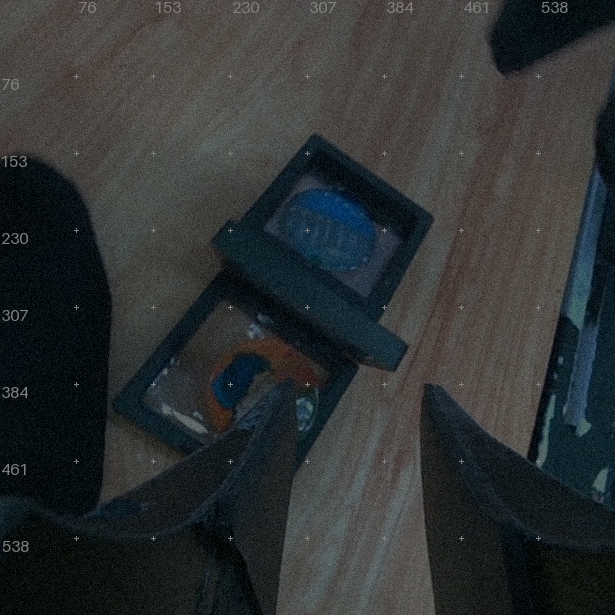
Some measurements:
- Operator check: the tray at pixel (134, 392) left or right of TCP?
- left
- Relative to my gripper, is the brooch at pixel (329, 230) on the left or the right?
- left
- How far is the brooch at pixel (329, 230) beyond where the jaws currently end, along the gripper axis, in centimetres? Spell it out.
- twelve centimetres
